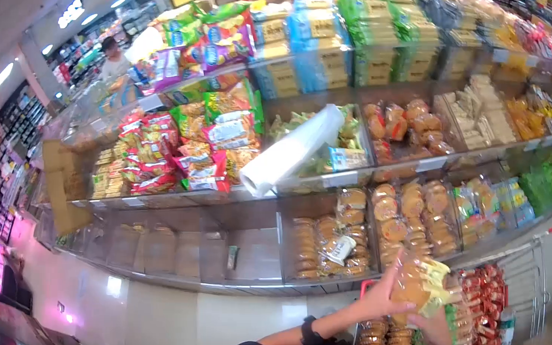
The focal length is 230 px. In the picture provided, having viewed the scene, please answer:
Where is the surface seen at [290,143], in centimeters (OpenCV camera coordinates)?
(3.6, -7.3, 57.8)

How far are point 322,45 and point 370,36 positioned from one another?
139mm

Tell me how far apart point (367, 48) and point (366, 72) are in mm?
96

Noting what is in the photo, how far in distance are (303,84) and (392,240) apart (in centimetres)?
57.4

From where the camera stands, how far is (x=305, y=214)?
0.876 m

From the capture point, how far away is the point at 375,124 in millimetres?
704

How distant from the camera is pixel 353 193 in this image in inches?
28.00

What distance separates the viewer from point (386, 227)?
0.660 meters

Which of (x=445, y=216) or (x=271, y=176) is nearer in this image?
(x=271, y=176)

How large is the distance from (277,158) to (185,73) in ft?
1.498

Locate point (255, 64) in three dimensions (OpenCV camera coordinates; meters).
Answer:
(-0.062, -0.305, 0.597)

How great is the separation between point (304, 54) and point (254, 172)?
349 millimetres

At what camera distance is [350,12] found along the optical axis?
1.743 ft

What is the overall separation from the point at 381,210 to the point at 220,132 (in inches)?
21.92

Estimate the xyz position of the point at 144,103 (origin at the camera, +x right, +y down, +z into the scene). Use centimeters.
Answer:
(-48.9, -24.4, 71.8)

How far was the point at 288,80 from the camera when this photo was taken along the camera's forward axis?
668 mm

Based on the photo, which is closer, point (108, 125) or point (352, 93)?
point (352, 93)

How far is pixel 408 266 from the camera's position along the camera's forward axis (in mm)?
316

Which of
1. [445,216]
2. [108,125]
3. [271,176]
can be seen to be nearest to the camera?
[271,176]

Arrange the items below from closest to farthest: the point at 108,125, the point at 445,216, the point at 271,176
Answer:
1. the point at 271,176
2. the point at 445,216
3. the point at 108,125

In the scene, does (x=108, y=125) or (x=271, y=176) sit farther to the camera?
(x=108, y=125)

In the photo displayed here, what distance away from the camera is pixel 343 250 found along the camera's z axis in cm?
71.9

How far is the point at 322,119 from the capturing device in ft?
1.992
